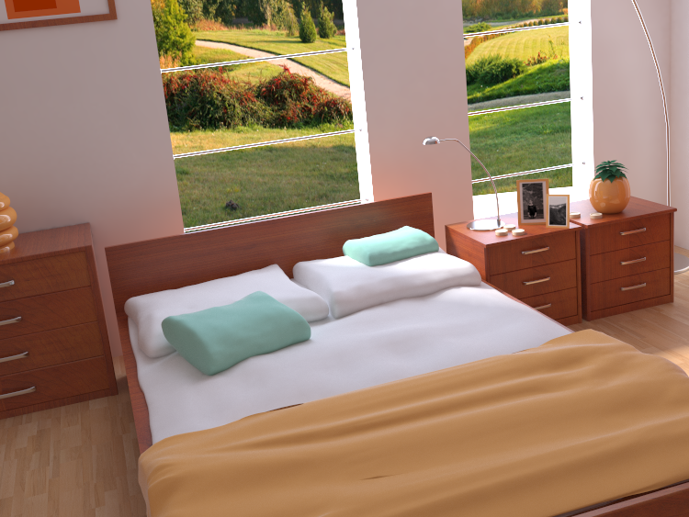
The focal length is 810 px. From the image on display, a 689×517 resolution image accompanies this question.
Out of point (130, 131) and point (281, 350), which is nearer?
point (281, 350)

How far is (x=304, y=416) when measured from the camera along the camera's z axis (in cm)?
219

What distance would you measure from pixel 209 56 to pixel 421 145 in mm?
2221

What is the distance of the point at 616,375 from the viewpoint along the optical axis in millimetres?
2268

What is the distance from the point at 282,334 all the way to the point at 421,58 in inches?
64.8

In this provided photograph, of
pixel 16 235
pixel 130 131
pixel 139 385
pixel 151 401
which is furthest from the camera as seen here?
pixel 130 131

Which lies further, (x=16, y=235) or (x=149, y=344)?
(x=16, y=235)

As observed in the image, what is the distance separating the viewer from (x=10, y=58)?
125 inches

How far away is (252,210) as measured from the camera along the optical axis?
5811 mm

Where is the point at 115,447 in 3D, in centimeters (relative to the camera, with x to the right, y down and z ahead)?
(-79, 65, 283)

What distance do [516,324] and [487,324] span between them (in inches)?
4.0

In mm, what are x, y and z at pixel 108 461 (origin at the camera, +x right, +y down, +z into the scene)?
(-789, 679, 2739)

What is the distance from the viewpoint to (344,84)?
5.74 meters

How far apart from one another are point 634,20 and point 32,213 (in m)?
2.98

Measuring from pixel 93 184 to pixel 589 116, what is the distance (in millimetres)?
2435

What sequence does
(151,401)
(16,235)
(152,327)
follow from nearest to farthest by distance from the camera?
(151,401) < (152,327) < (16,235)

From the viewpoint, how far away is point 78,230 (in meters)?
3.31

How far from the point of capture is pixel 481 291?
3047 mm

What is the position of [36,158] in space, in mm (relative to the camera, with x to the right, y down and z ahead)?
(-1267, -411, 3300)

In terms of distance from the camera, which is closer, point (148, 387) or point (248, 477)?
point (248, 477)

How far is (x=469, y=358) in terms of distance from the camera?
2.49m

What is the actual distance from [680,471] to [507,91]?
4.37 metres

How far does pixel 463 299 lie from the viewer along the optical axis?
2986mm
